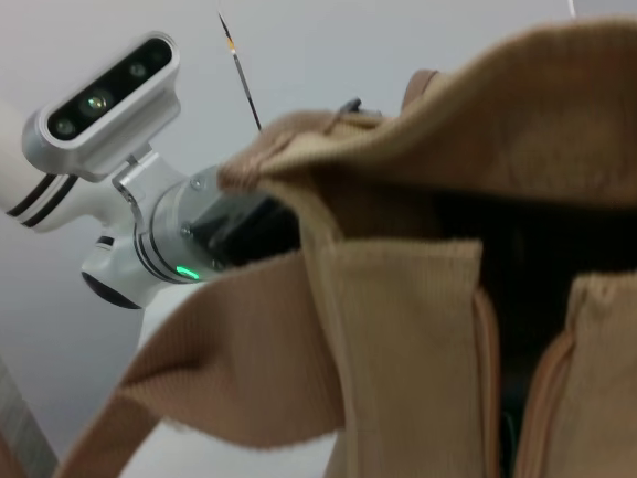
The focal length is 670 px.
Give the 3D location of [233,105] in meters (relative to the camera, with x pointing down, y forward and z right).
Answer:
(-0.152, 0.760, -0.097)

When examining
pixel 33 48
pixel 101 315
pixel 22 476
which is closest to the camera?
pixel 33 48

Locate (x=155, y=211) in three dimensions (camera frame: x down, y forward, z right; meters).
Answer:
(-0.013, 0.313, -0.077)

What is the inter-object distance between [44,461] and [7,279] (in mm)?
995

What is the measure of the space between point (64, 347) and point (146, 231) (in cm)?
55.1

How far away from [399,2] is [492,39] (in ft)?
0.418

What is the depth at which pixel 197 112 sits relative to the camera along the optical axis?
753 mm

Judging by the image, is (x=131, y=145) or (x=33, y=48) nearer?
(x=131, y=145)

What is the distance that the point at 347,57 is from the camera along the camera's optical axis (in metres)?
0.775

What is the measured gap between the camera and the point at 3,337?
2.565 feet

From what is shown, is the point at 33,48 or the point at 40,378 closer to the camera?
the point at 33,48

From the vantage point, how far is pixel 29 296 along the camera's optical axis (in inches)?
30.39

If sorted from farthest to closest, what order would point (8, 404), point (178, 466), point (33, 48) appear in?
point (8, 404) → point (33, 48) → point (178, 466)

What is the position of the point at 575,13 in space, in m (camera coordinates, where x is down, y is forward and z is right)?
(-0.272, 0.821, 0.311)

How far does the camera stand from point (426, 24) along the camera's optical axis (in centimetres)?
78.5

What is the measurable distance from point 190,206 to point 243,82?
496 millimetres

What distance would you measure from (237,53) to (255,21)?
39mm

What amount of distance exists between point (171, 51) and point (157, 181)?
0.061 m

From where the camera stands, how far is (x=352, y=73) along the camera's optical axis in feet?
2.568

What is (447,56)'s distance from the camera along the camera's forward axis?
2.637 ft

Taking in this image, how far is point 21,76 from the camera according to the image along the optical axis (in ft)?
2.289

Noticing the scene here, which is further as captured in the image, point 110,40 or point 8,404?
point 8,404

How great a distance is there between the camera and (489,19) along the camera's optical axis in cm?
80.1
